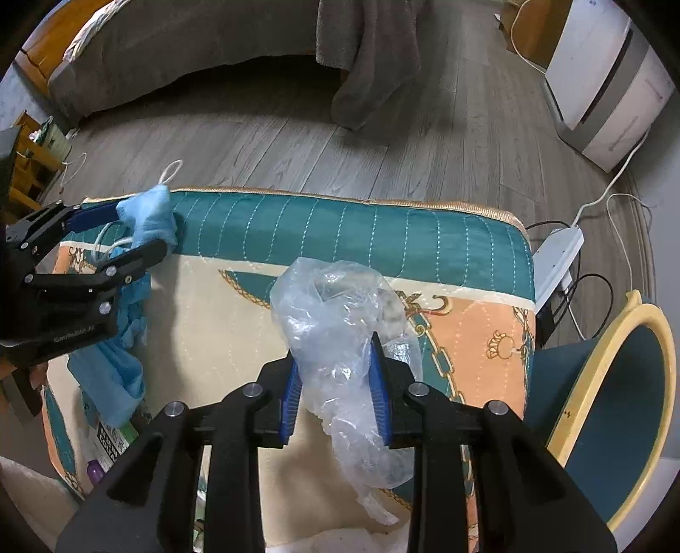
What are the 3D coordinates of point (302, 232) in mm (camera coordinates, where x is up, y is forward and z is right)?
(27, 150, -20)

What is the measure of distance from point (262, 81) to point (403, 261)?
0.74 meters

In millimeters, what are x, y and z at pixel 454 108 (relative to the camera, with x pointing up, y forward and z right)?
(412, 489, 288)

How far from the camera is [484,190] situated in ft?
1.38

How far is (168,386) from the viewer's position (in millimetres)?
146

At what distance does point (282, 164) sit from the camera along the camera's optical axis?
1.537 feet

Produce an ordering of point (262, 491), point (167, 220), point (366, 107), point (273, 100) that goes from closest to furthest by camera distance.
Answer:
point (262, 491) < point (167, 220) < point (366, 107) < point (273, 100)

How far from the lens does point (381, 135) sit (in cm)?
47.2

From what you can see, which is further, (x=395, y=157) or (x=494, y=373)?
(x=395, y=157)

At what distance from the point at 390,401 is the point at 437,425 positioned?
0.02 metres

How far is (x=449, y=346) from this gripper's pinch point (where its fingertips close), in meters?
0.06

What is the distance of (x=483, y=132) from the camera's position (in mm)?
463

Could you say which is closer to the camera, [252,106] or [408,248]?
[408,248]

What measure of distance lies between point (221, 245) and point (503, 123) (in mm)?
693

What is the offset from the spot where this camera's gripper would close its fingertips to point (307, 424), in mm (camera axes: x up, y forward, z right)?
(-46, 1, -18)

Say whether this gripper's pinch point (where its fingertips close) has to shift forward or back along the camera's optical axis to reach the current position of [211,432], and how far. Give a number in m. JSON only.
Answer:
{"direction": "back", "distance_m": 0.070}

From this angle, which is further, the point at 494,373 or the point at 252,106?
the point at 252,106

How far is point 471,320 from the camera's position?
0.13 metres

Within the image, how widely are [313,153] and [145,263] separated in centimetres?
41.7

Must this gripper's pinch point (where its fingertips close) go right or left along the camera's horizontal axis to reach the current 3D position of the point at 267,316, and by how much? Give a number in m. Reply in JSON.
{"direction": "left", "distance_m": 0.042}

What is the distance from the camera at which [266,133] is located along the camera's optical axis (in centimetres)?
49.9

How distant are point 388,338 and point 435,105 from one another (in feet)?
2.01

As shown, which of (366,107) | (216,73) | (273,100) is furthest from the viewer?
(216,73)

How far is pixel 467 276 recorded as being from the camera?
0.14 meters

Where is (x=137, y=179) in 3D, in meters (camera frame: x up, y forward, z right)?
(0.268, 0.516, -0.537)

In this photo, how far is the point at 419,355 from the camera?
0.13m

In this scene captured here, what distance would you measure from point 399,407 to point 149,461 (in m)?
0.07
